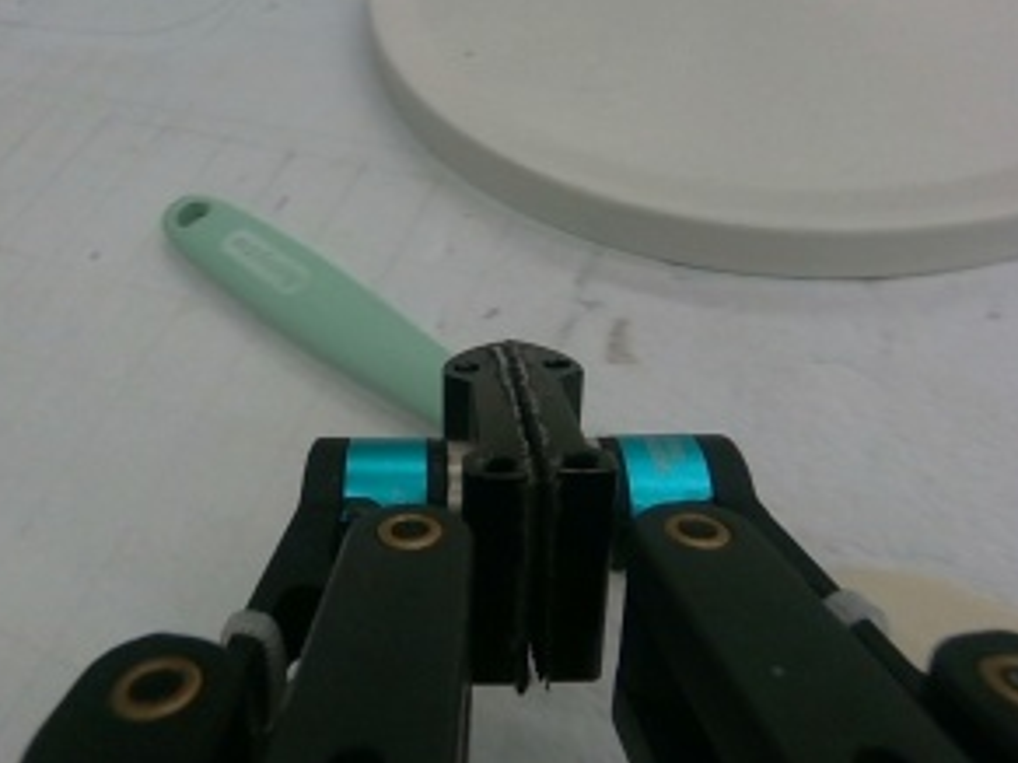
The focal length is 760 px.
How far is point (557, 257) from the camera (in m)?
0.155
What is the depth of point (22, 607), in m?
0.129
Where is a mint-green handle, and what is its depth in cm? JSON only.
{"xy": [274, 274], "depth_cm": 15.5}
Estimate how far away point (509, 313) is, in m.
0.149
